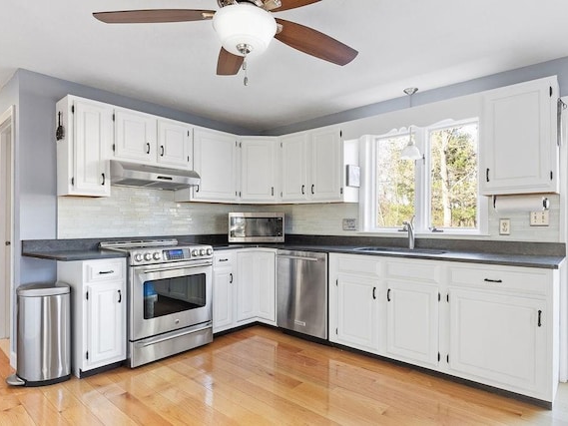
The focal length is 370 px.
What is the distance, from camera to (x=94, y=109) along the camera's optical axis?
3.15 meters

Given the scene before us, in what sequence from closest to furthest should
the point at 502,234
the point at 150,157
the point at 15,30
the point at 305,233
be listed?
the point at 15,30
the point at 502,234
the point at 150,157
the point at 305,233

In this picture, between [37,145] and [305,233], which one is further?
[305,233]

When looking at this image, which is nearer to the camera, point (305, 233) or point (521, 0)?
point (521, 0)

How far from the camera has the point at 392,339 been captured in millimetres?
2955

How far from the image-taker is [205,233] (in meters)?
4.38

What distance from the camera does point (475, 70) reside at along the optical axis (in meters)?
2.95

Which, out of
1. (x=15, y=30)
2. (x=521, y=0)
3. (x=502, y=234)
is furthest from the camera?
(x=502, y=234)

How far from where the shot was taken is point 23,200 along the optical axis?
301cm

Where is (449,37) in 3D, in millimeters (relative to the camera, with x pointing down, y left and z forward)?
(-1187, -1120, 2453)

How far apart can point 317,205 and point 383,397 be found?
7.54 ft

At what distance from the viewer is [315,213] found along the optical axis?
4.34 meters

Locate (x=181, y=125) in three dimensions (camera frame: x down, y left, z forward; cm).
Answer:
(-90, 106, 379)

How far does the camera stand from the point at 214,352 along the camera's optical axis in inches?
131

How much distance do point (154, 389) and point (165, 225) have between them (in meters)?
1.80

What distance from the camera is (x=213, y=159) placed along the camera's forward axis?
4.09 meters

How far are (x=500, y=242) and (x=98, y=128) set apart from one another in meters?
3.50

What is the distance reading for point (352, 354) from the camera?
3232 mm

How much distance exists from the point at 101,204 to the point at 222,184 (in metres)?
1.25

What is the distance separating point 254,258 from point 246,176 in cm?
100

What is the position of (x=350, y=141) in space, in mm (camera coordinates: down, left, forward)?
(-736, -686, 3736)

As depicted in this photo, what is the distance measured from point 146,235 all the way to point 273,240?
1383mm

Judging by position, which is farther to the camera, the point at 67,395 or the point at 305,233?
the point at 305,233
